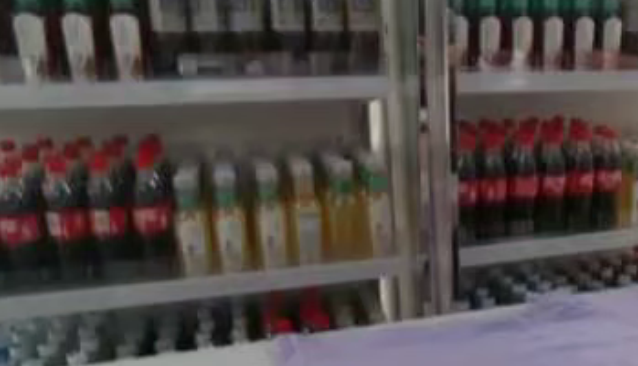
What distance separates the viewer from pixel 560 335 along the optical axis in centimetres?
51.3

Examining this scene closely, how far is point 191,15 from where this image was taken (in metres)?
0.776

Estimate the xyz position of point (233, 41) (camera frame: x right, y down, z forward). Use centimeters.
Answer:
(-10.0, -17.0, 78.0)

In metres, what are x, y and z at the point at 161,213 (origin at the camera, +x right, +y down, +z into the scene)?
(-0.190, 0.039, 0.785)

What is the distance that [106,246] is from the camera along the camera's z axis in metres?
0.790

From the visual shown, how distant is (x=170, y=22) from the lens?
0.764m

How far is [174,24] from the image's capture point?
766 millimetres

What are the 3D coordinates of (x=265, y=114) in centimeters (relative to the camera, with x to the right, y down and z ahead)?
(-7.9, -10.6, 99.4)

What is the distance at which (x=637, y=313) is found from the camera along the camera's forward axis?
542 millimetres

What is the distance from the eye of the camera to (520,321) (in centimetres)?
54.5

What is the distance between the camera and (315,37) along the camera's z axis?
0.789 meters

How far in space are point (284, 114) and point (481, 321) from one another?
547 mm

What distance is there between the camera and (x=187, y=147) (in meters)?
0.982
